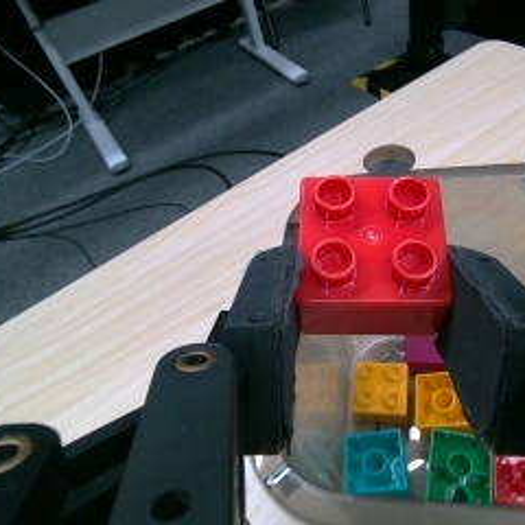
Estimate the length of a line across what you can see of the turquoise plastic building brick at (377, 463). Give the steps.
True size ≈ 3.2 cm
Opposite edges: (344, 463), (405, 463)
Size in pixels = 405 − 344 = 61 px
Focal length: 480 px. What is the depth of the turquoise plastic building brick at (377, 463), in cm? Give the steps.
Depth = focal length × true size / size in pixels = 480 × 3.2 / 61 = 25.2 cm
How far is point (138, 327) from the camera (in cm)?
36.9
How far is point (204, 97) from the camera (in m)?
1.85
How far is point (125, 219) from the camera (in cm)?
144.0
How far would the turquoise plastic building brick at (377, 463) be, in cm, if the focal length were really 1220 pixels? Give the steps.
Depth = focal length × true size / size in pixels = 1220 × 3.2 / 61 = 64.0 cm
